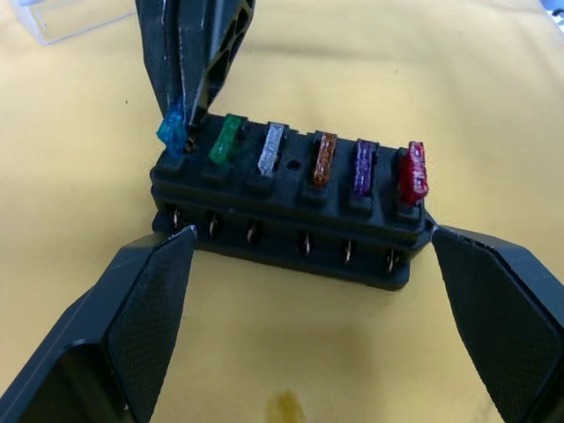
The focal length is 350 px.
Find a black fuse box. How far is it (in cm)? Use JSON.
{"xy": [280, 220], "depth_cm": 11.4}
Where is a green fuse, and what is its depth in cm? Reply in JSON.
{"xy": [224, 145], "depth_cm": 11.2}
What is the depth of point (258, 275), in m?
0.126
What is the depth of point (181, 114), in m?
0.111
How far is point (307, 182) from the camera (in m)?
0.113
